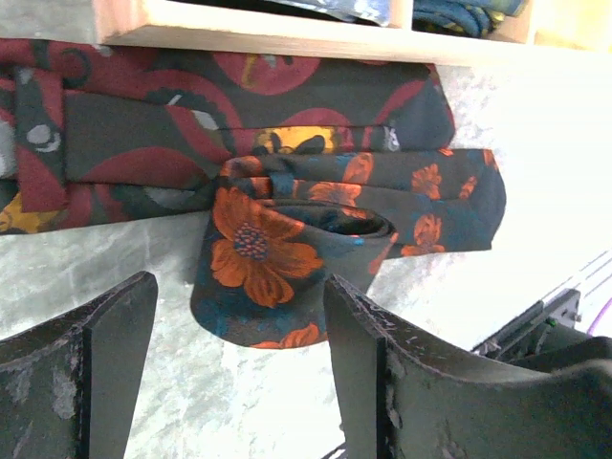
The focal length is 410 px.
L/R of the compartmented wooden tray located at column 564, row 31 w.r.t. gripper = right
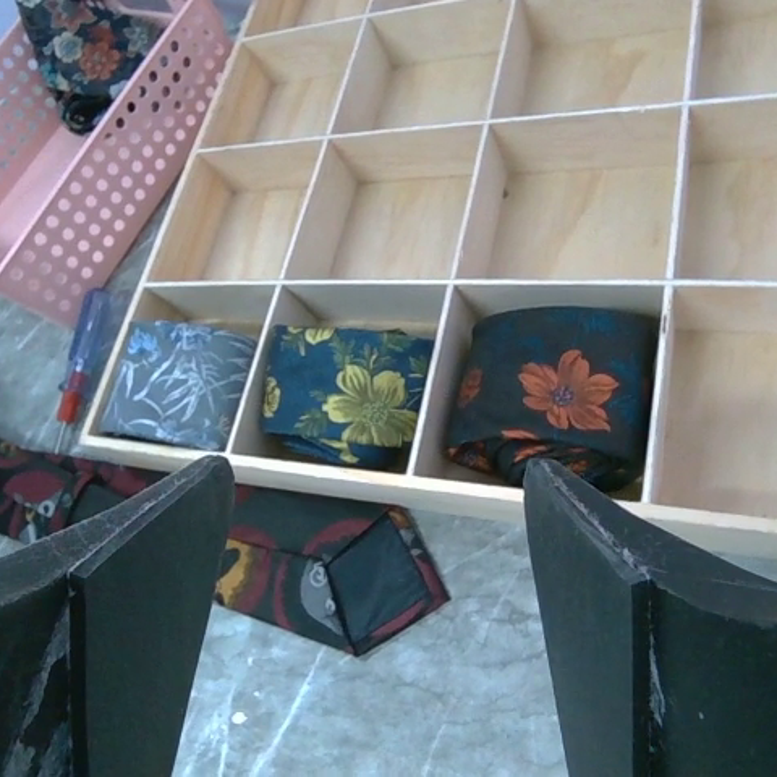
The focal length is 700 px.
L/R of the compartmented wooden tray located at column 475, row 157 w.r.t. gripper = right
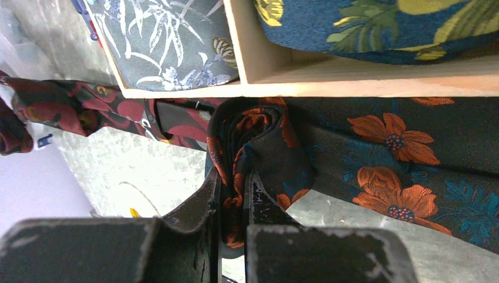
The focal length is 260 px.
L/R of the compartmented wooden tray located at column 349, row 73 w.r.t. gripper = right
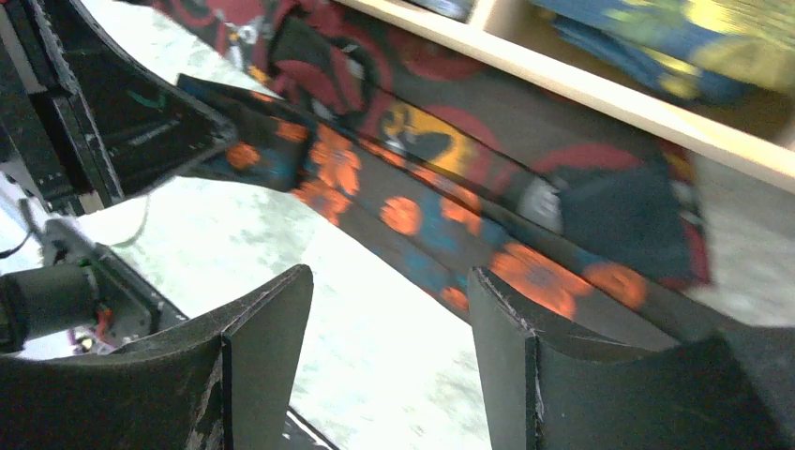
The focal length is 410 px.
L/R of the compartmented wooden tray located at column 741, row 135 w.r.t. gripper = right
